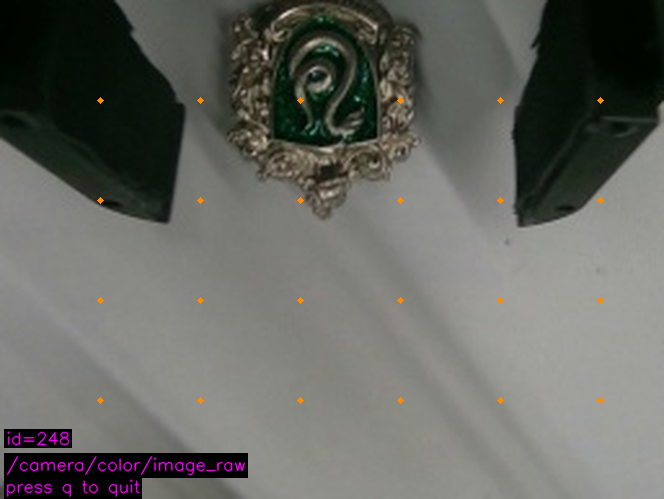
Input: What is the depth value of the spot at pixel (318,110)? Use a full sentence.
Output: The z-distance from the camera to the spot at pixel (318,110) is 9.9 centimetres.
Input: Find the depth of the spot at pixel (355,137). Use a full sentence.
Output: The scene depth at the spot at pixel (355,137) is 9.9 centimetres.
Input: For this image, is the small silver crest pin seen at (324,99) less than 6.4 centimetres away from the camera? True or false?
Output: false
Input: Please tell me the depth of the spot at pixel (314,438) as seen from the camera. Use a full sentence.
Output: Relative to the camera, the spot at pixel (314,438) sits at a depth of 14.2 centimetres.
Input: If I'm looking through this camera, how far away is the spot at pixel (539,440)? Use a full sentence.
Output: Relative to the camera, the spot at pixel (539,440) sits at a depth of 13.8 centimetres.
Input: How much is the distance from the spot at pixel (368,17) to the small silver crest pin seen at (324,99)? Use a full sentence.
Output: The distance from the spot at pixel (368,17) to the small silver crest pin seen at (324,99) is 1.7 centimetres.
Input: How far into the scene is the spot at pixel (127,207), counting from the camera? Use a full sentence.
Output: The spot at pixel (127,207) is at a depth of 9.1 centimetres.
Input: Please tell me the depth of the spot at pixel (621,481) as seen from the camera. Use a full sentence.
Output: The z-distance from the camera to the spot at pixel (621,481) is 14.1 centimetres.
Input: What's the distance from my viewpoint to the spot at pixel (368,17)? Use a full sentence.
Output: The z-distance from the camera to the spot at pixel (368,17) is 9.8 centimetres.
